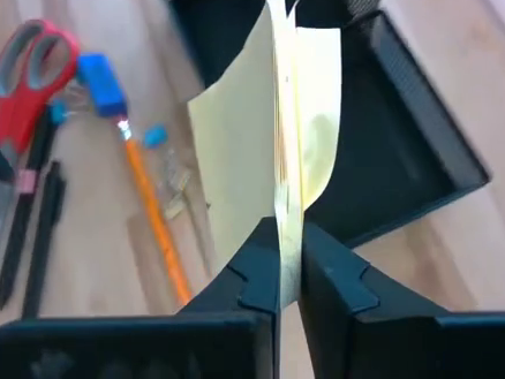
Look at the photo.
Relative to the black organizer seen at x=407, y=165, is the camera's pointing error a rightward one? no
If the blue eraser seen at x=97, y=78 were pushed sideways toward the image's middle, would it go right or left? right
